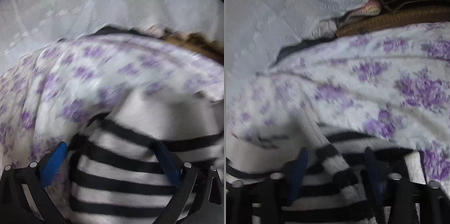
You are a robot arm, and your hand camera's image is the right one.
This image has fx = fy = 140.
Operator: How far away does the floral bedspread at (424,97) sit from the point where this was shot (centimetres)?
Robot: 13.9 centimetres or so.
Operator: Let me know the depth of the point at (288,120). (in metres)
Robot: It's about 0.242 metres away.
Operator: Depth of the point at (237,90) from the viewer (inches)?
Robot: 25.1 inches from the camera.
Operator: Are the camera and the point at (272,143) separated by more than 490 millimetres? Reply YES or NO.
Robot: NO
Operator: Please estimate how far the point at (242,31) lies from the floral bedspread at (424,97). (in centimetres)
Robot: Approximately 68.3 centimetres.
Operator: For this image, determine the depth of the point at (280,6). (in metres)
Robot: I'd say 0.350 metres.
